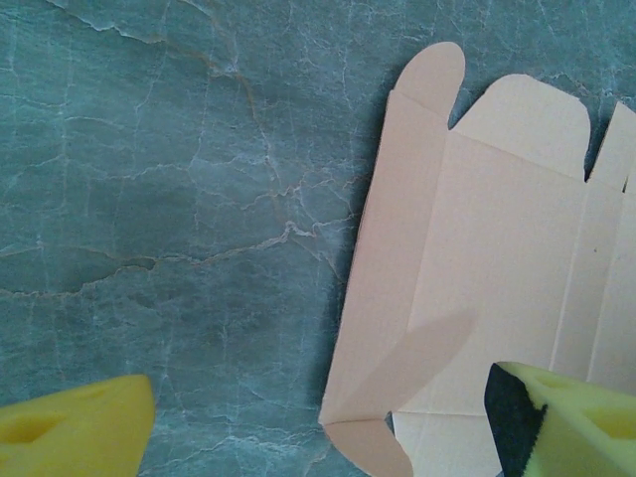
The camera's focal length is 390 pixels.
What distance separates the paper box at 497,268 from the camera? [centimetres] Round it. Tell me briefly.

The paper box at 497,268 appears at a camera distance of 21 centimetres.

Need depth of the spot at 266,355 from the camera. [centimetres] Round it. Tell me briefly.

Seen from the camera, the spot at 266,355 lies at a depth of 16 centimetres.

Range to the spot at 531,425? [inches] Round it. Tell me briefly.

The estimated depth of the spot at 531,425 from the camera is 3 inches.

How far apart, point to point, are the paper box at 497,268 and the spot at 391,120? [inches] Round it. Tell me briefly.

The distance from the paper box at 497,268 to the spot at 391,120 is 4 inches.

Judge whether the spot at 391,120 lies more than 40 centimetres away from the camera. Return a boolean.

false

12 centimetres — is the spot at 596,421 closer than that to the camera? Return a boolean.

true

